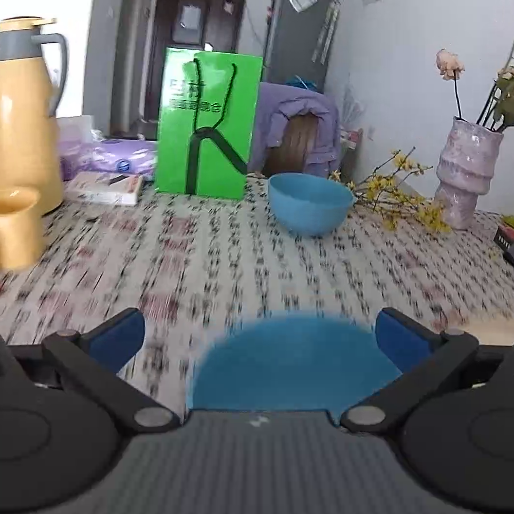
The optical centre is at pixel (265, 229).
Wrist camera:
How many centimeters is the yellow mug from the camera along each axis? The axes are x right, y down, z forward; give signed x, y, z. [-30.4, 2.1, 36.0]
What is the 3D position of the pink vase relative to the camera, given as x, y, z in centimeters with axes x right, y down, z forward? [44.0, -12.3, 68.5]
